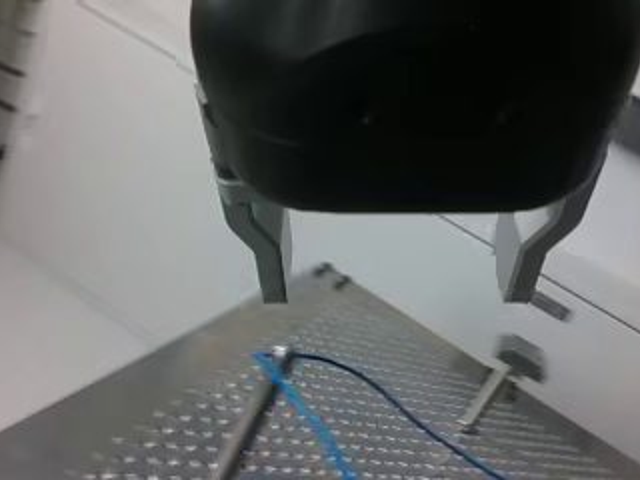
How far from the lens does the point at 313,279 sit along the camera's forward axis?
2.440 ft

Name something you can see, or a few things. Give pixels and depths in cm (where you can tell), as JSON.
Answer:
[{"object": "upright post", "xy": [245, 429], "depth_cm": 30.1}, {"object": "blue cable", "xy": [397, 405]}]

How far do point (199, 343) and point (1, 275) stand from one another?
4.153 ft

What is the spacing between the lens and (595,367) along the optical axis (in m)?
1.112

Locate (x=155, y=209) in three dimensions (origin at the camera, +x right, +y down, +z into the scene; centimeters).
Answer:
(-39.4, -7.4, 148.1)

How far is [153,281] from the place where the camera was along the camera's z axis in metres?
1.535

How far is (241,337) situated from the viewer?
56.9cm

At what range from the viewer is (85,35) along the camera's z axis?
1448 millimetres

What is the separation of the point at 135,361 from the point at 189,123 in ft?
3.234

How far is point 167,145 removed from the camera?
1423 millimetres

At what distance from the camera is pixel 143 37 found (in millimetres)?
1388

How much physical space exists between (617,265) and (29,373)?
4.263ft

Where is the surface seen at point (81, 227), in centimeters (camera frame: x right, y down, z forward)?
(-60.9, -3.2, 159.3)

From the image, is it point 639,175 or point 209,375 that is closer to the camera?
point 209,375

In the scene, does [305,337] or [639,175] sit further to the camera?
[639,175]

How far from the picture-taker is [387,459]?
1.642 feet

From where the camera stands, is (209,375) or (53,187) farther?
(53,187)

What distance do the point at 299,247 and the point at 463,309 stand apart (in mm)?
376
